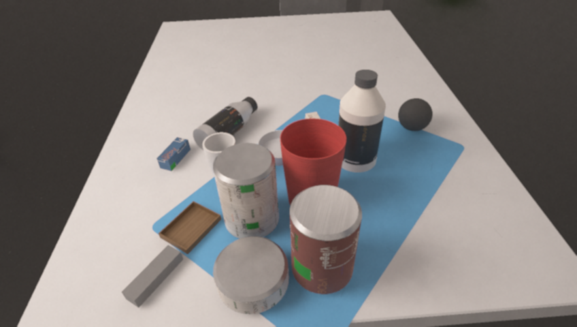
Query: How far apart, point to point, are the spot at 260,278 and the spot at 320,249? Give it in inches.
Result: 3.3 inches
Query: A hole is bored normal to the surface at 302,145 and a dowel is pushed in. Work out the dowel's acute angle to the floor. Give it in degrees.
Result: 4°
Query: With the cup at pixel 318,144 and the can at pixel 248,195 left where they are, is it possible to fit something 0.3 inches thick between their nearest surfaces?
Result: Yes
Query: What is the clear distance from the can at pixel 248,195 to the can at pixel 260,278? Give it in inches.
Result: 0.6 inches
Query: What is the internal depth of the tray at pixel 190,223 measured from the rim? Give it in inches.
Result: 0.3 inches
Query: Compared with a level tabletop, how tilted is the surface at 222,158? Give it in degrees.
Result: 1°
